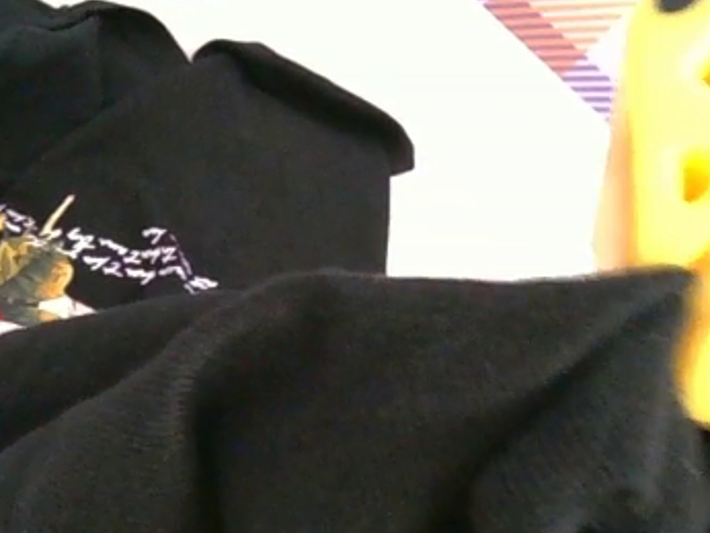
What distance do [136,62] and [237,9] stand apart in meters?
0.105

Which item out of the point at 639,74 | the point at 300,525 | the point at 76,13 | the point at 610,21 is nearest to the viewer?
the point at 300,525

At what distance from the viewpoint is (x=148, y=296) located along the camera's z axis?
337mm

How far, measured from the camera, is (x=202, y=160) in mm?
391

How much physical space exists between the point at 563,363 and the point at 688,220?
2.4cm

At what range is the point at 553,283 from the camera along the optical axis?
7.0 cm

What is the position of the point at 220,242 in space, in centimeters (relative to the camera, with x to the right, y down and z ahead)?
(-6.2, -1.1, 37.1)

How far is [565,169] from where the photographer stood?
22.42 inches

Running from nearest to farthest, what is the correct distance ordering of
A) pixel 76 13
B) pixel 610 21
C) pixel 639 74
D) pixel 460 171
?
pixel 639 74, pixel 76 13, pixel 460 171, pixel 610 21

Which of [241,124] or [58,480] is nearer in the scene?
[58,480]

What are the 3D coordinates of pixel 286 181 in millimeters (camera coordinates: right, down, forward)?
(-35, -42, 409)

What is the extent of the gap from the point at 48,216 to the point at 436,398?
0.302 metres

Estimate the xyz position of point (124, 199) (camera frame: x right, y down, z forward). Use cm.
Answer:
(-10.4, -3.0, 35.8)

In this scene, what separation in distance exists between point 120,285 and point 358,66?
24.6cm

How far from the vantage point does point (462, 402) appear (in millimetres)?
66

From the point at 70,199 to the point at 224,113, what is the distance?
0.102 m

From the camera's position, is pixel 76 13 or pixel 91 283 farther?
pixel 76 13

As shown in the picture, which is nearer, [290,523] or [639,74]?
[290,523]

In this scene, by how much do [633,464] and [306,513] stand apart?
0.087 feet

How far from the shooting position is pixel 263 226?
388 millimetres

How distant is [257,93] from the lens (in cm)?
43.4

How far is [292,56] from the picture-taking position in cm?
49.2

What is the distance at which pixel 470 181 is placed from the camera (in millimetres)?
514
